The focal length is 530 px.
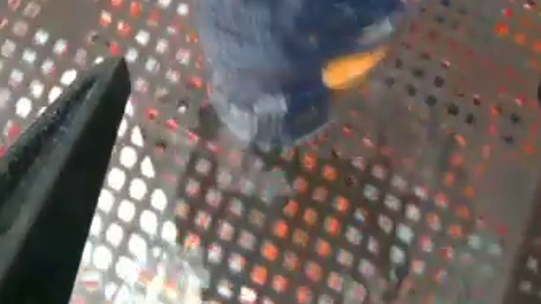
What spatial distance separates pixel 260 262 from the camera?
25.5 cm

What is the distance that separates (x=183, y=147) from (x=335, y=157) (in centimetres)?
7.4

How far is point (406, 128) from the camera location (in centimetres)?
26.7

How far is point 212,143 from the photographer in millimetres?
260

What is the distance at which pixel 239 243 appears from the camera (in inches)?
10.06

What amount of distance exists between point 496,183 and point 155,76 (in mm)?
178

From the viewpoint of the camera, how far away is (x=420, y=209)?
10.28 inches

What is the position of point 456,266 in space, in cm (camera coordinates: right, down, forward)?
(8.9, 5.4, 25.6)

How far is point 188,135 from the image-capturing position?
0.260 metres

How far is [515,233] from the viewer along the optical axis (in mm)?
257

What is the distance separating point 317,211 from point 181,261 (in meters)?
0.067

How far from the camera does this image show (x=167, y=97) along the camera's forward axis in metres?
0.265

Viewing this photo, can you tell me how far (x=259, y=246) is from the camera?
0.256m

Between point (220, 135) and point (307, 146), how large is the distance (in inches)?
1.69

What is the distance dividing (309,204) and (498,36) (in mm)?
137

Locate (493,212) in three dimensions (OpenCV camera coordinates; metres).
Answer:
(0.110, 0.030, 0.260)

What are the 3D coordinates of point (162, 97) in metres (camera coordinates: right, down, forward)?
(-0.053, -0.027, 0.265)

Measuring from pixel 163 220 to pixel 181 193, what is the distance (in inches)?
0.59
